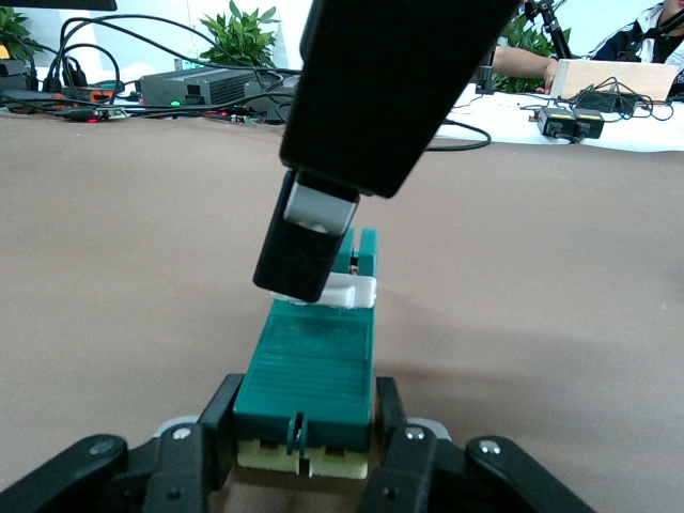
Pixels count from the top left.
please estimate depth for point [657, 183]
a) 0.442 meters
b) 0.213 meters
a
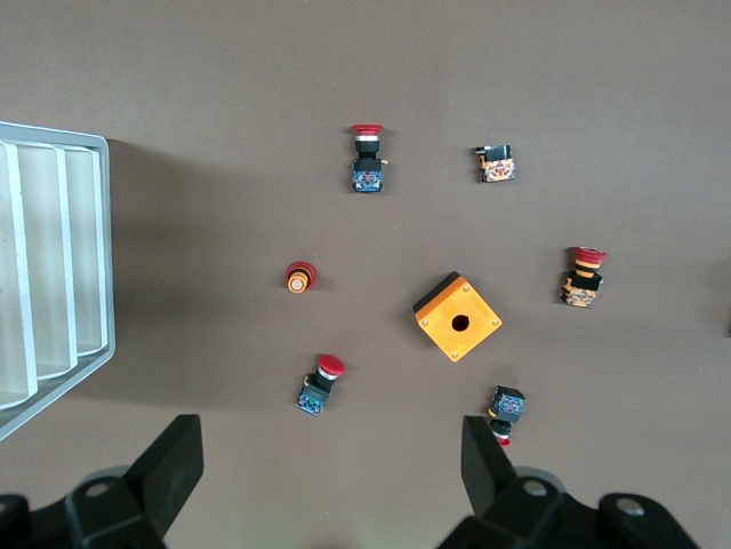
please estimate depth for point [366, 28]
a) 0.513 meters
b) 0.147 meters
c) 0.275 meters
a
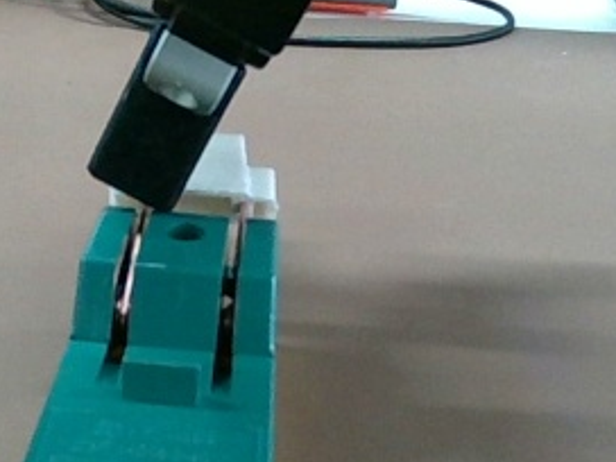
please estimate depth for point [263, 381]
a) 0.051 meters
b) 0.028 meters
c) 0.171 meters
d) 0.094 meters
c
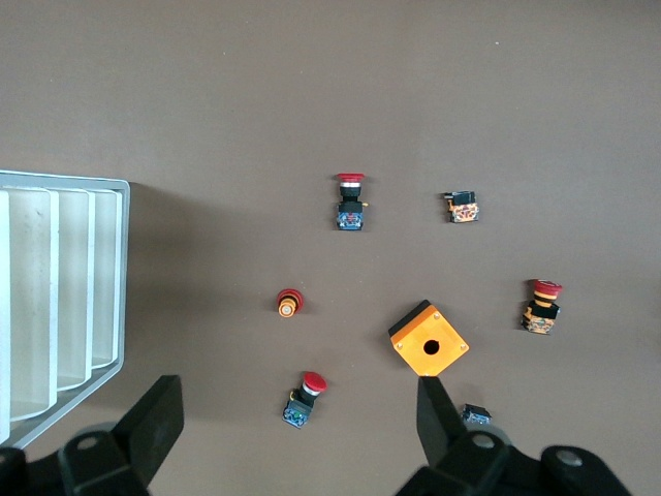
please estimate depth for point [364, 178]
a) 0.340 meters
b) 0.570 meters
b
